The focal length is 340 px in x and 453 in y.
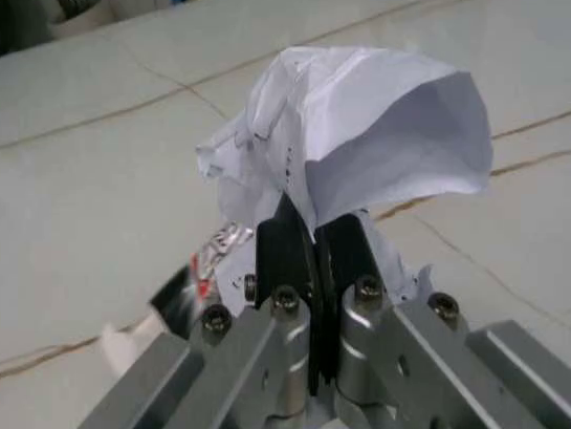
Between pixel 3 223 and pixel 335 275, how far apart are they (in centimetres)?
41.2

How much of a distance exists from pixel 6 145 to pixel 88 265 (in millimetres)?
321

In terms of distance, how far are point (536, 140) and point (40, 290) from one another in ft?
1.35

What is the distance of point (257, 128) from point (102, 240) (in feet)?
0.75

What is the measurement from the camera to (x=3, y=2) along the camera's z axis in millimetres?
2138

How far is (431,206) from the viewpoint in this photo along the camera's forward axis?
244 millimetres

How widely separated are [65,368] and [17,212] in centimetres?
21.1

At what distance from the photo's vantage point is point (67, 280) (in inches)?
11.07

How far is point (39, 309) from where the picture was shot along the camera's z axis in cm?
26.8

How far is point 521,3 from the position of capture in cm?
37.1

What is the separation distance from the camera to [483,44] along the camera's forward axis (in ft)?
1.13

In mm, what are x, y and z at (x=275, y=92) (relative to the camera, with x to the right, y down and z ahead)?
(-4, -37, 136)

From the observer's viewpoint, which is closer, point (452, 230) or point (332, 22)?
point (452, 230)

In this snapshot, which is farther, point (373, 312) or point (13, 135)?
point (13, 135)

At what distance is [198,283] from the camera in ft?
0.74

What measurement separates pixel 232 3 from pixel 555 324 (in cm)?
56.7

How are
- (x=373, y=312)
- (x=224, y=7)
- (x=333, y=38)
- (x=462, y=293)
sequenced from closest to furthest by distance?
(x=373, y=312), (x=462, y=293), (x=333, y=38), (x=224, y=7)

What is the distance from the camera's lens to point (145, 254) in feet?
0.91

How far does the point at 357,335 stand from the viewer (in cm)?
9.1

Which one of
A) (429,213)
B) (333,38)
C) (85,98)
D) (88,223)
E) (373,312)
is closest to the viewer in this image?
(373,312)

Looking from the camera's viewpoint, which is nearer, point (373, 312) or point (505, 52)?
point (373, 312)

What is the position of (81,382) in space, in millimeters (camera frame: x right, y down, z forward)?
(-139, 85, 222)

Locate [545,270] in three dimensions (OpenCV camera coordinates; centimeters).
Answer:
(14.9, 2.4, 20.2)
